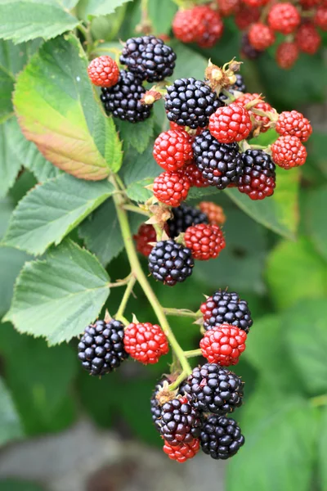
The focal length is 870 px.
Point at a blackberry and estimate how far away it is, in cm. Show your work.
Position in the image: (217, 160)
Edges: (197, 136), (237, 183)
Size in pixels = sqrt((237 - 197)^2 + (183 - 136)^2) = 62 px
True size ≈ 2.2 cm
Depth = focal length * true size / size in pixels = 870 * 2.2 / 62 = 30.9 cm
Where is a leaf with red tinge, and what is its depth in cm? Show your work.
Position in the image: (65, 111)
Edges: (39, 51), (96, 180)
Size in pixels = sqrt((96 - 39)^2 + (180 - 51)^2) = 141 px
True size ≈ 5.8 cm
Depth = focal length * true size / size in pixels = 870 * 5.8 / 141 = 35.8 cm
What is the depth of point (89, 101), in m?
0.355
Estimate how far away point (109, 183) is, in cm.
36.2
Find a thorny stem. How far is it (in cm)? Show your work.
Position in the image: (144, 279)
Edges: (109, 177), (186, 372)
Size in pixels = sqrt((186 - 109)^2 + (372 - 177)^2) = 210 px
True size ≈ 8.3 cm
Depth = focal length * true size / size in pixels = 870 * 8.3 / 210 = 34.4 cm
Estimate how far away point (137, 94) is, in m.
0.338
